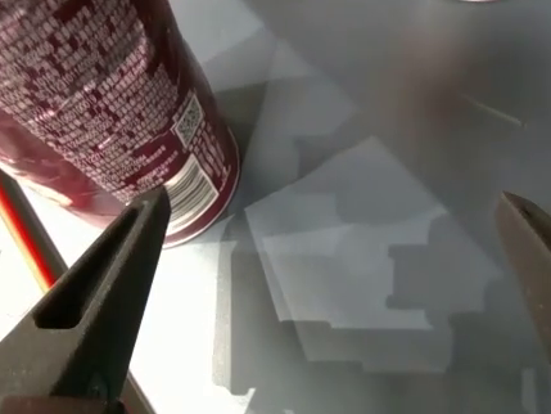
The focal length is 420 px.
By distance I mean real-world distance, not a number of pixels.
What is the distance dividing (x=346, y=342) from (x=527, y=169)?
0.319 feet

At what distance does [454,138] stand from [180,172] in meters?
0.108

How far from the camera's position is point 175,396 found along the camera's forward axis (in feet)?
0.498

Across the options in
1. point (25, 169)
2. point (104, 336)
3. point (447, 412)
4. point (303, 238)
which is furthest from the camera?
point (303, 238)

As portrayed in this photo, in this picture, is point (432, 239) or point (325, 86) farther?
point (325, 86)

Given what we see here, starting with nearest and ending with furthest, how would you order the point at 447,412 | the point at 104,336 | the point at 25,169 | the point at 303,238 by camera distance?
the point at 104,336
the point at 25,169
the point at 447,412
the point at 303,238

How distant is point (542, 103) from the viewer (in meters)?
0.166

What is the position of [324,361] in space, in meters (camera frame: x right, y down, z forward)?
(0.017, 0.054, 0.144)

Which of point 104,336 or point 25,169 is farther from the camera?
point 25,169

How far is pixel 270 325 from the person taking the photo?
0.152m

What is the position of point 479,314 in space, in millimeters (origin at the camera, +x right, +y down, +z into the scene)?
(71, 38, 142)

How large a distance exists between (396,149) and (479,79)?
49mm

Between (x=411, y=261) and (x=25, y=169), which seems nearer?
(x=25, y=169)

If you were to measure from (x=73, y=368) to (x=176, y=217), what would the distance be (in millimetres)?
80

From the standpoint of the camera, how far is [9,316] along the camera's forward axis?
16.7 cm

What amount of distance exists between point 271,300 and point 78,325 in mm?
84

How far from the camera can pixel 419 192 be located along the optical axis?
0.528ft

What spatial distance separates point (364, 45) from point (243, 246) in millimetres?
105

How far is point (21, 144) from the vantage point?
9.7cm

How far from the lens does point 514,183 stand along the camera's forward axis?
157 mm

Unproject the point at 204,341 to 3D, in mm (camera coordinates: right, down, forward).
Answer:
(-26, 49, 155)

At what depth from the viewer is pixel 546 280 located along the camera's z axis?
9.0cm

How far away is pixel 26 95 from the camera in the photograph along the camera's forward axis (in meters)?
0.085
